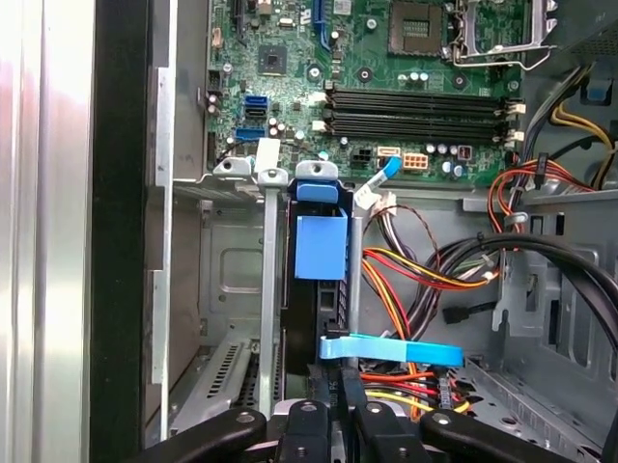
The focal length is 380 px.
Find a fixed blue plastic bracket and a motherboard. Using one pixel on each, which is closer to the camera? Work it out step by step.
Fixed blue plastic bracket: pixel (363, 346), depth ≈ 15.2 cm
Motherboard: pixel (354, 81), depth ≈ 29.3 cm
Comparison: 15.2 < 29.3
Closer to the camera: fixed blue plastic bracket
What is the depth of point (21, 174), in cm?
30.0
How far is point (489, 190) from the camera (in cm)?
28.8
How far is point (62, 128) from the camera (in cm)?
30.0
